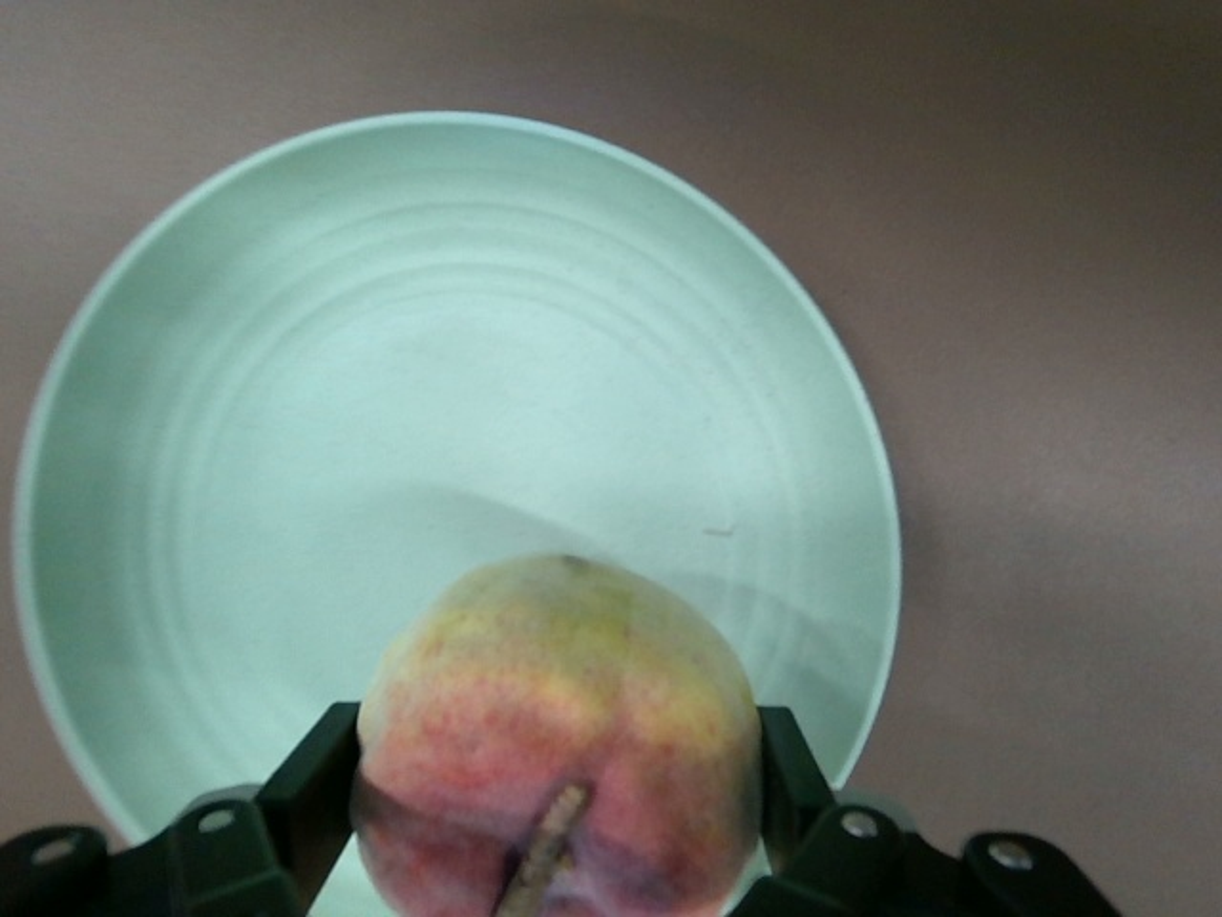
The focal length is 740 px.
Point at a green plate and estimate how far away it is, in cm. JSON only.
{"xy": [430, 344], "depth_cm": 20.6}
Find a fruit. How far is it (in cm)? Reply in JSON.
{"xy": [562, 692], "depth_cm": 12.6}
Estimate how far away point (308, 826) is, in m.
0.122
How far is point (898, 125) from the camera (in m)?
0.195
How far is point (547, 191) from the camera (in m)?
0.192
